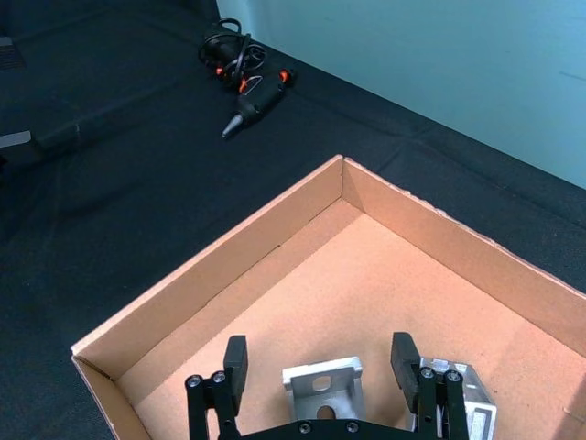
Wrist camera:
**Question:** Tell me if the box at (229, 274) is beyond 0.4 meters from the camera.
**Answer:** no

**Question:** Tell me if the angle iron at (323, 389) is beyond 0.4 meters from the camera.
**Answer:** no

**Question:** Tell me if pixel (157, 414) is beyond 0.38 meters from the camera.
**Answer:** no

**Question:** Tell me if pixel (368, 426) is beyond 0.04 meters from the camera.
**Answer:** yes

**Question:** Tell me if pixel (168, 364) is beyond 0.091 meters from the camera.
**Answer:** yes

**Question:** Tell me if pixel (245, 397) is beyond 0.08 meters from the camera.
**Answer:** yes

